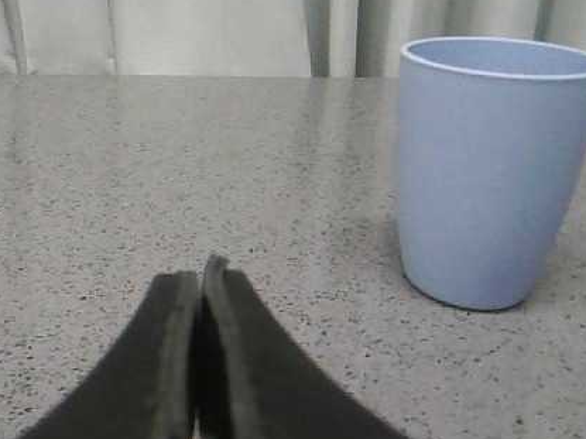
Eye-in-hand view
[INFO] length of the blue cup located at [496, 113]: 4.8 in
